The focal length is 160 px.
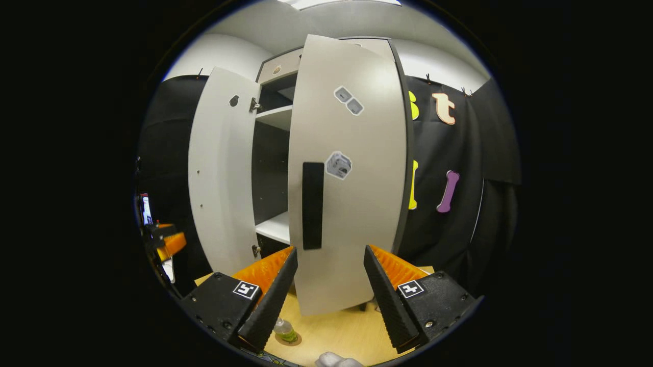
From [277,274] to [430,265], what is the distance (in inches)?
47.49

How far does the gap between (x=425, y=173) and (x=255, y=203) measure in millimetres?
926

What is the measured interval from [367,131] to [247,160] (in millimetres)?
417

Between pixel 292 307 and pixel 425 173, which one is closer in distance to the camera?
pixel 292 307

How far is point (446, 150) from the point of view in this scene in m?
0.70

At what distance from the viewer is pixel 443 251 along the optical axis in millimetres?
773

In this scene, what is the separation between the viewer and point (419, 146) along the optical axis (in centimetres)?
77.3

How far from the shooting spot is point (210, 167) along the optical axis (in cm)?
33.9

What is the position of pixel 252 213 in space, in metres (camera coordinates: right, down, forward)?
(-0.276, 0.073, 0.520)

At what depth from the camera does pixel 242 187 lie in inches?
18.53

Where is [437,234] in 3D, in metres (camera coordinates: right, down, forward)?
(0.743, 0.296, 0.792)

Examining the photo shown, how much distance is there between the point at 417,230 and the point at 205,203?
1089 millimetres

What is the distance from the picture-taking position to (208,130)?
0.954 ft

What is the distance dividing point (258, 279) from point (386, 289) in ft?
0.29

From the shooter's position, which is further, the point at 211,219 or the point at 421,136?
the point at 421,136

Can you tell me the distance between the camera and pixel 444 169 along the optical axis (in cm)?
73.3

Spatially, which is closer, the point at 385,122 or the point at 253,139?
the point at 385,122

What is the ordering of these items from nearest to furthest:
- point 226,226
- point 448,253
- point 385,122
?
point 385,122 → point 226,226 → point 448,253

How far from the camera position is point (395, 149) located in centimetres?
28.0

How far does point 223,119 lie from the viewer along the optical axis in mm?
329

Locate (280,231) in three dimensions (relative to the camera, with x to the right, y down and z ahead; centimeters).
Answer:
(-16.4, 14.3, 51.4)

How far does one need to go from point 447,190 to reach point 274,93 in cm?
114.4

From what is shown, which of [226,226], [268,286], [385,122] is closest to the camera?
[268,286]
